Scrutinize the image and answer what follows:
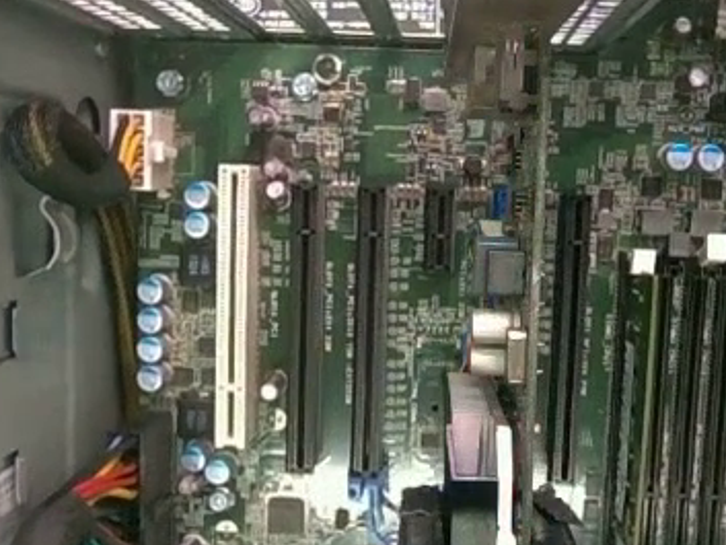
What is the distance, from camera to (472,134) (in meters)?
0.248

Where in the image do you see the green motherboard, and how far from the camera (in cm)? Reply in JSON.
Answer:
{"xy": [406, 169], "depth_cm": 25.2}

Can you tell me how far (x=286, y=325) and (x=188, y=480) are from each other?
56 millimetres

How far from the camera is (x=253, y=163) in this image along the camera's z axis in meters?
0.257

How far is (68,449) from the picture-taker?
0.241 meters

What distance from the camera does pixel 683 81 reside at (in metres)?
0.236

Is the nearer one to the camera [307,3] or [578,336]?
[307,3]

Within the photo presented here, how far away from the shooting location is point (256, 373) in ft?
0.848

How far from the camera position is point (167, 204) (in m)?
0.262

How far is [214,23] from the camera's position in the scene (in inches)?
9.13

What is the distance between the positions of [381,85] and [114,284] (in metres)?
0.105

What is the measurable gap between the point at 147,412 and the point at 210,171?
79 millimetres

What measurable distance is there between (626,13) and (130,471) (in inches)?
7.32

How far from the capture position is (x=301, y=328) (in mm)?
257

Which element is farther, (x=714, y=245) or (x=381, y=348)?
(x=381, y=348)

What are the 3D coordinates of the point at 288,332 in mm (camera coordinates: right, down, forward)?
(-23, 19, 259)

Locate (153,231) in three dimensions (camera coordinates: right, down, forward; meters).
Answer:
(-0.065, -0.013, 0.263)

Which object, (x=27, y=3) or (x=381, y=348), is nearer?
(x=27, y=3)
